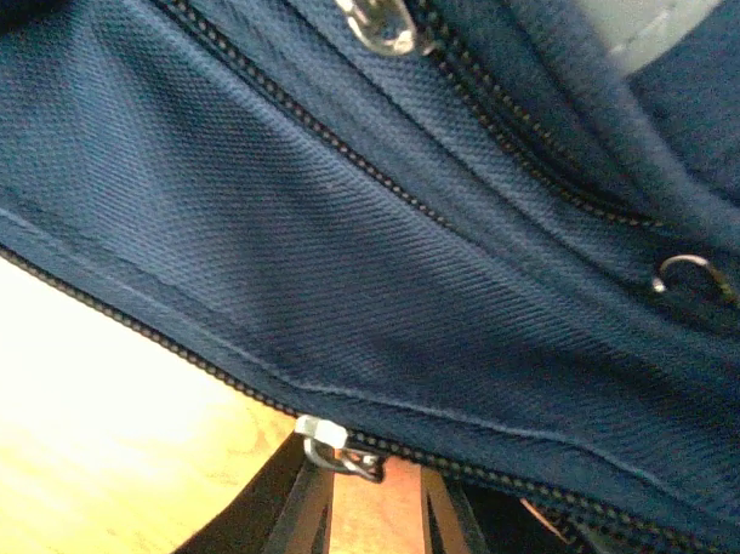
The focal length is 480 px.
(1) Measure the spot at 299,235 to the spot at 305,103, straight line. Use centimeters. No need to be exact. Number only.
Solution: 2
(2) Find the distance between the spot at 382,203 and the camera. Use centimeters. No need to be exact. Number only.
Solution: 7
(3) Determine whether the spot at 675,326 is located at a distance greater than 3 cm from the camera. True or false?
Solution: True.
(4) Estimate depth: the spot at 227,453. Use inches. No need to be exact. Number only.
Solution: 5
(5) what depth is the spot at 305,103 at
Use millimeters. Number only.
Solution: 63
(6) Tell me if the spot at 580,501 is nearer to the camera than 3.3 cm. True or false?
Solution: False.
